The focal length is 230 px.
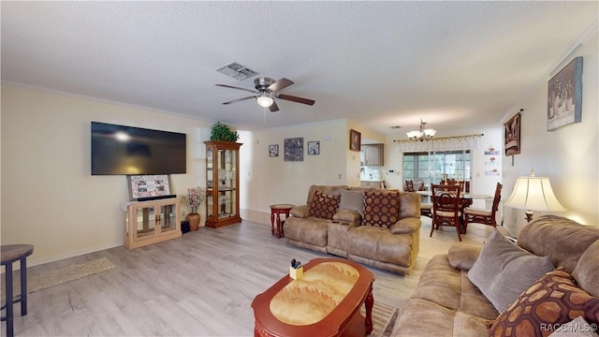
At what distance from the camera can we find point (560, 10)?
1.60 metres

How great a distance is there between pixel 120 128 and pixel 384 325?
4460 mm

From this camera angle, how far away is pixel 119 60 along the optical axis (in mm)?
2330

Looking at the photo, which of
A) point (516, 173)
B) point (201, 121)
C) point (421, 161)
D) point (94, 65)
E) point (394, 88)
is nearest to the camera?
point (94, 65)

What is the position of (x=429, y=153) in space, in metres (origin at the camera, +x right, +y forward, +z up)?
(4.05, 7.27, 0.48)

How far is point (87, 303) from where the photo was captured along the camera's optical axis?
2209 mm

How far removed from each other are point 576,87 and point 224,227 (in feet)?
17.5

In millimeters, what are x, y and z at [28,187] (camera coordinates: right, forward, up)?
(-3532, 3035, -250)

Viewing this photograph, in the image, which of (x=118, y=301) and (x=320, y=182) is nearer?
(x=118, y=301)

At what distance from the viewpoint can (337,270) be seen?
1.97m

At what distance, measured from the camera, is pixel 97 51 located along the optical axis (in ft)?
7.10

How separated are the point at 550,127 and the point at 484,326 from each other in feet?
8.14

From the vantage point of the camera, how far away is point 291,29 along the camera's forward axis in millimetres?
1795

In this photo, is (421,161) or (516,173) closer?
(516,173)

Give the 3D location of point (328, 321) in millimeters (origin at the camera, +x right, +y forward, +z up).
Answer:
(161, 1315, -865)

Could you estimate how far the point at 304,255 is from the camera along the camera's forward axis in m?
3.41

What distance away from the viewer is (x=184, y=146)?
4680 mm

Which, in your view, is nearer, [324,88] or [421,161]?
[324,88]

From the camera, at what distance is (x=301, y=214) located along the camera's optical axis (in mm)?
3824

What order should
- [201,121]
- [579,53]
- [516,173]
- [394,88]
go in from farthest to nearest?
1. [201,121]
2. [516,173]
3. [394,88]
4. [579,53]

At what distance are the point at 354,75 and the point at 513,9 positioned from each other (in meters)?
1.38

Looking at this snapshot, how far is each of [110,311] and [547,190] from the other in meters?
4.01

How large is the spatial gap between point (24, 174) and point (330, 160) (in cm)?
482
